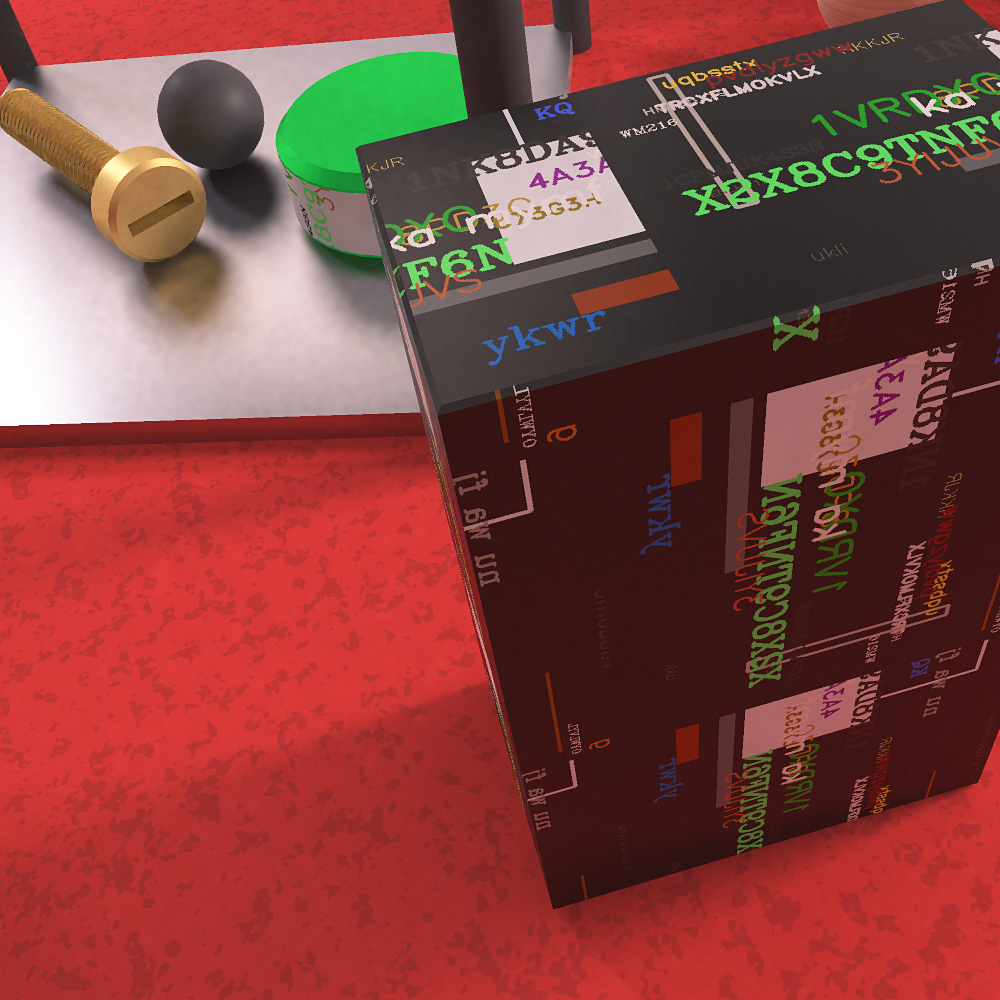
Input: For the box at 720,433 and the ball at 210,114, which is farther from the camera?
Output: The ball.
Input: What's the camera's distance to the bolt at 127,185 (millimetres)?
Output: Roughly 390 mm.
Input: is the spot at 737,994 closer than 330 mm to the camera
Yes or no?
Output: Yes.
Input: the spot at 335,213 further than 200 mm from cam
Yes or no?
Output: Yes.
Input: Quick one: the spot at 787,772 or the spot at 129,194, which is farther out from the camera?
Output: The spot at 129,194.
